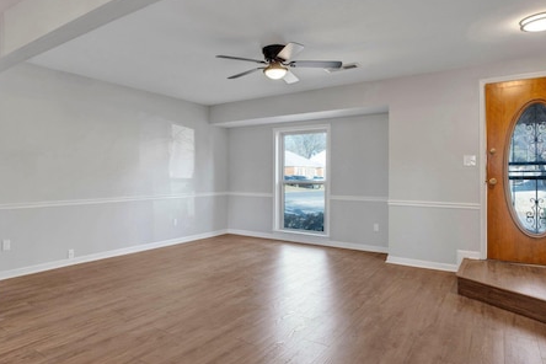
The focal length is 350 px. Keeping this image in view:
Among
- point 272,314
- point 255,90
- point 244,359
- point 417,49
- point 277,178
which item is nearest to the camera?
point 244,359

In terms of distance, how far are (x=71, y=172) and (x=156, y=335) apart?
2917 mm

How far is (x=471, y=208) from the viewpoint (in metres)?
4.48

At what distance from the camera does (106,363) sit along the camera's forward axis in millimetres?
2143

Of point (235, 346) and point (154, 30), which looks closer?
point (235, 346)

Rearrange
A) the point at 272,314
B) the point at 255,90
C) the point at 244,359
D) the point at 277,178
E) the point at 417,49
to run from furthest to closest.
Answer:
the point at 277,178, the point at 255,90, the point at 417,49, the point at 272,314, the point at 244,359

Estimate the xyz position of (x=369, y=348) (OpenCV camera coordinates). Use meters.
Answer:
(0.66, 1.16, 2.49)

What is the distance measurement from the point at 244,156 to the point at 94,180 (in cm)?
315

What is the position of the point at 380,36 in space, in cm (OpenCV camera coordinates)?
(102, -140, 350)

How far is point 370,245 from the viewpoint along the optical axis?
19.0 feet

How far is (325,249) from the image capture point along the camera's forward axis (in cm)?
591

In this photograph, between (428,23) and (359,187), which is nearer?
(428,23)

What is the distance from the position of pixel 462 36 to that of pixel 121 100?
14.3 feet

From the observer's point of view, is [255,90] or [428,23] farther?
[255,90]

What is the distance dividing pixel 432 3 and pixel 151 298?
3.53 m

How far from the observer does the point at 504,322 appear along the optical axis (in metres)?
3.04

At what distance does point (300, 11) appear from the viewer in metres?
2.90

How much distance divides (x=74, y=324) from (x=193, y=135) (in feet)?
14.0

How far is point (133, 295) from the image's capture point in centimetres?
338

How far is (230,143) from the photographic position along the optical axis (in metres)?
7.35

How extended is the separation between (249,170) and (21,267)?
426 centimetres

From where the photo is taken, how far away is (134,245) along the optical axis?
5304 mm

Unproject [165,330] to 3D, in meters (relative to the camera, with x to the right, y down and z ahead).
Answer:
(-0.84, 1.15, 2.65)
